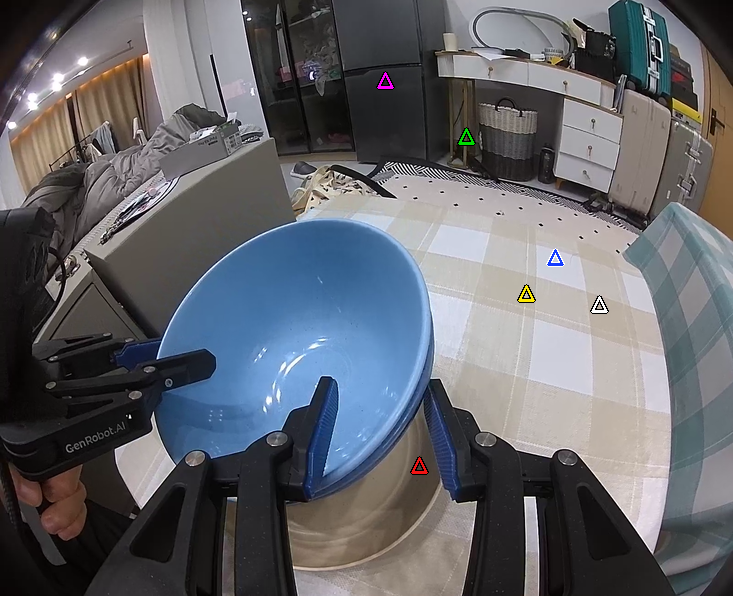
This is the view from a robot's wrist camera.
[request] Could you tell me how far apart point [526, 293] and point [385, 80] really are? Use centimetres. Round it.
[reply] ~156cm
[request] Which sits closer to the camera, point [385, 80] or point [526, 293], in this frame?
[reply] That's point [526, 293].
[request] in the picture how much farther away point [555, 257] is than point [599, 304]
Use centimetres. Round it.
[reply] Around 6cm deeper.
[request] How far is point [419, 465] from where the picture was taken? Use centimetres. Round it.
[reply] About 17cm from the camera.
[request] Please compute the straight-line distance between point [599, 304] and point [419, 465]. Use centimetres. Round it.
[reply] ~29cm
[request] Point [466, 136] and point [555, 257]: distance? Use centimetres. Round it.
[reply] 148cm
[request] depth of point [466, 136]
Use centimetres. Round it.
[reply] Maybe 139cm.
